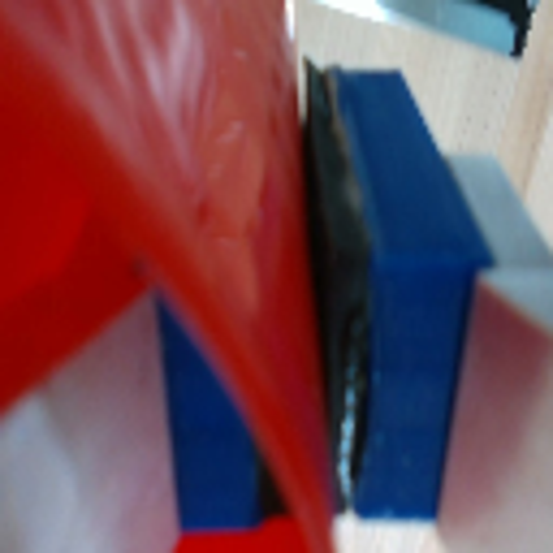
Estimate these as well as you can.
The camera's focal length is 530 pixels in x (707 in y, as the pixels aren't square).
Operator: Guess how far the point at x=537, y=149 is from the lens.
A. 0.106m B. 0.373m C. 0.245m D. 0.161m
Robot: B.
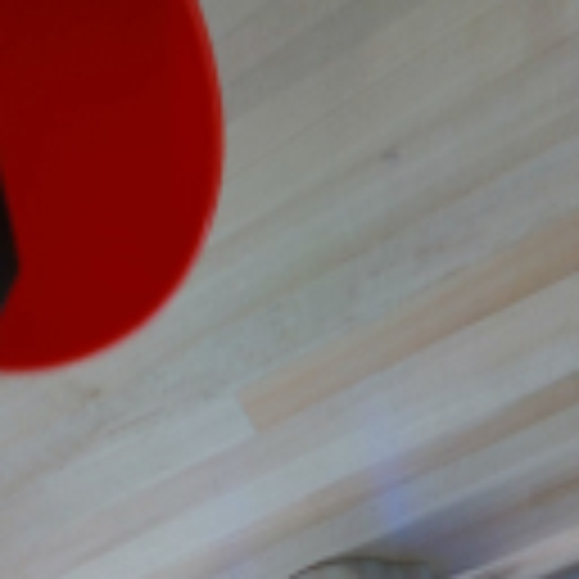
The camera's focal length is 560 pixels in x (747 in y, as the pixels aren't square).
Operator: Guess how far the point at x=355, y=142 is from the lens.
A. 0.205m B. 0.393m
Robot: A.
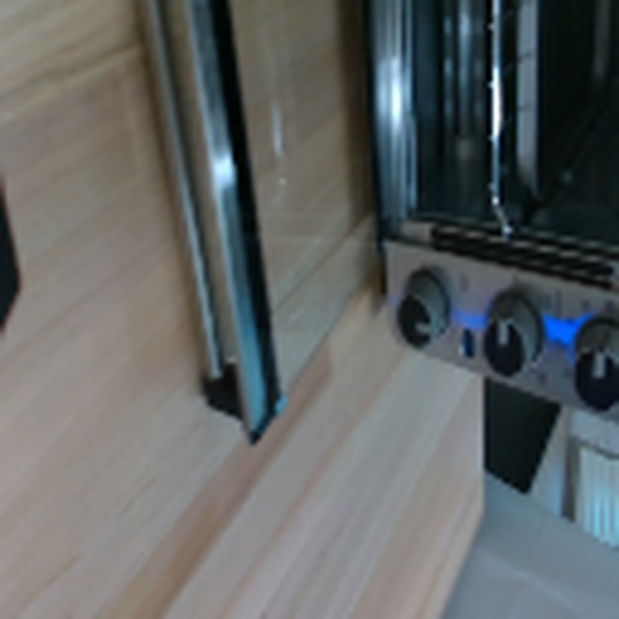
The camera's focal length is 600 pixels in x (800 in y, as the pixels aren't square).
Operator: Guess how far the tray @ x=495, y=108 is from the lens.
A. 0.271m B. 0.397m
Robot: B.
